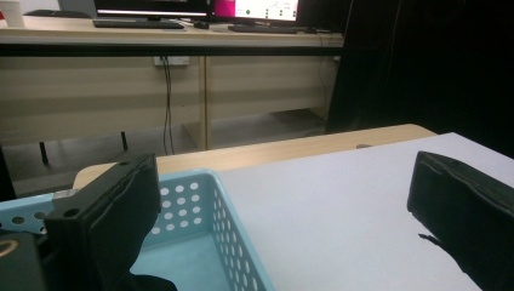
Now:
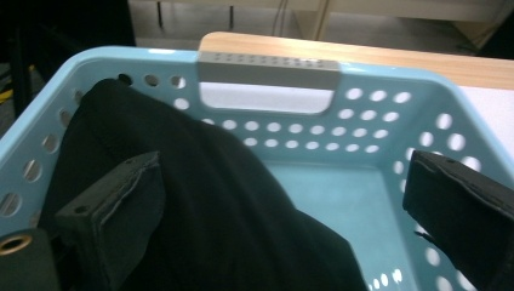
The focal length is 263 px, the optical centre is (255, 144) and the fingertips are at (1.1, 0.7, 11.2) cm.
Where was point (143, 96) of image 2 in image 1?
[11, 232]
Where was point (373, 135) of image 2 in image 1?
[193, 211]
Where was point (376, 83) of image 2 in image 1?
[175, 182]
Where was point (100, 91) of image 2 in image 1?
out of view
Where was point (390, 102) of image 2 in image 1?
[190, 190]
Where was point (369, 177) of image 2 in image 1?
[204, 239]
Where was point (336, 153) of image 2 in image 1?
[176, 230]
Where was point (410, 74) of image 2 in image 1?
[193, 172]
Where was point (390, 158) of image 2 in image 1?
[211, 222]
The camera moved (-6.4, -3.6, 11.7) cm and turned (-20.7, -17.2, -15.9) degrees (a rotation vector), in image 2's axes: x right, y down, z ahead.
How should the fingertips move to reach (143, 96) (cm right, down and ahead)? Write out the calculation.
Same point in image 1: (11, 232)
Lens distortion: small
Corrected for the turn = (11, 232) rotated by (20.7, 17.2, 15.9) degrees = (130, 81)
Parallax in y = 81 − 96 = -15 px
Pixels from centre = 81 − 144 = -63 px
Depth = (focal length × move down − pixels from centre × move ahead) ÷ parallax = (263 × (-3.6) − (-63) × 11.7) ÷ (-15) = (-946.8 − (-737.1)) ÷ (-15) = -209.7 ÷ (-15) = 14.0 cm
Right of the camera = (x − centre x) × depth ÷ focal length = (143 − 255) × 14.0 ÷ 263 = -6.0 cm
Down from the camera = (y − centre y) × depth ÷ focal length = (96 − 144) × 14.0 ÷ 263 = -2.6 cm
From the fingertips = (right, down, depth) − fingertips = (-6.0, -2.6, 14.0) − (1.1, 0.7, 11.2) = (-7.1, -3.3, 2.8) cm
Between the fingers? no
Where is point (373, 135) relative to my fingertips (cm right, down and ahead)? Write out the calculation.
Same point in image 1: (193, 211)
Lens distortion: small
Corrected for the turn = (193, 211) rotated by (20.7, 17.2, 15.9) degrees = (271, 107)
Parallax in x = 271 − 373 = -102 px
Pixels from centre = 271 − 255 = 16 px
Depth = (focal length × move right − pixels from centre × move ahead) ÷ parallax = (263 × (-6.4) − 16 × 11.7) ÷ (-102) = (-1683.2 − 187.2) ÷ (-102) = -1870.4 ÷ (-102) = 18.3 cm
Right of the camera = (x − centre x) × depth ÷ focal length = (373 − 255) × 18.3 ÷ 263 = 8.2 cm
Down from the camera = (y − centre y) × depth ÷ focal length = (135 − 144) × 18.3 ÷ 263 = -0.6 cm
From the fingertips = (right, down, depth) − fingertips = (8.2, -0.6, 18.3) − (1.1, 0.7, 11.2) = (7.1, -1.3, 7.1) cm
Between the fingers? no
